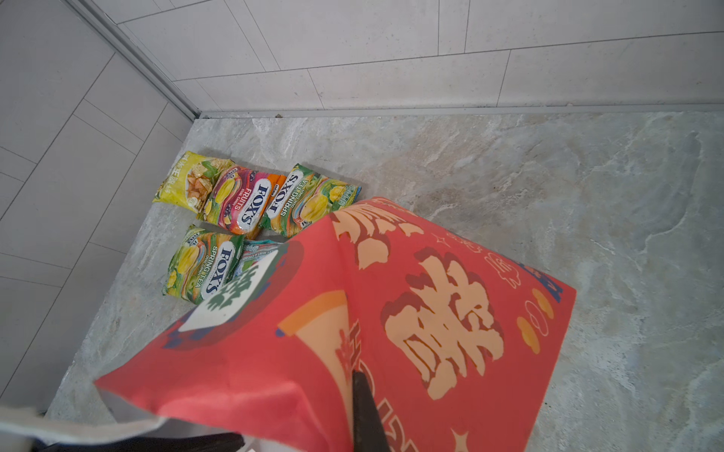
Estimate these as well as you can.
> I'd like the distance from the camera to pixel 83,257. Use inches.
22.4 inches.
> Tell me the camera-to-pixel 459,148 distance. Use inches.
16.1 inches.
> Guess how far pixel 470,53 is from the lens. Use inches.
14.7 inches.
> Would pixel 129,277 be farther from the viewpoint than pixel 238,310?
Yes.
